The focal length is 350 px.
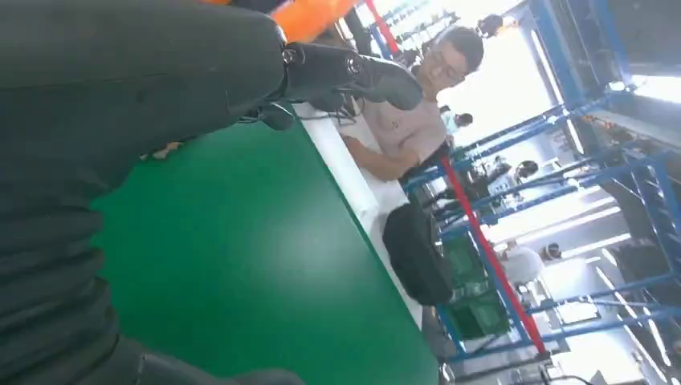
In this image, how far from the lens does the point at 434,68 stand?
1.17 m

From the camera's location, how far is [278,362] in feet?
1.27

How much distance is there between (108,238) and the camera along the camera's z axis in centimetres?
27.8

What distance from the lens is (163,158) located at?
1.211 ft

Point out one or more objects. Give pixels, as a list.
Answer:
- green table (242, 265)

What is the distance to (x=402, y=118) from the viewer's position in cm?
125.9

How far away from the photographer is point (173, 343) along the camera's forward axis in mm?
285

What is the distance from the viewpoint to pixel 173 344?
0.28 metres

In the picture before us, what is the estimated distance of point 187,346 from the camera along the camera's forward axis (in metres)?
0.29
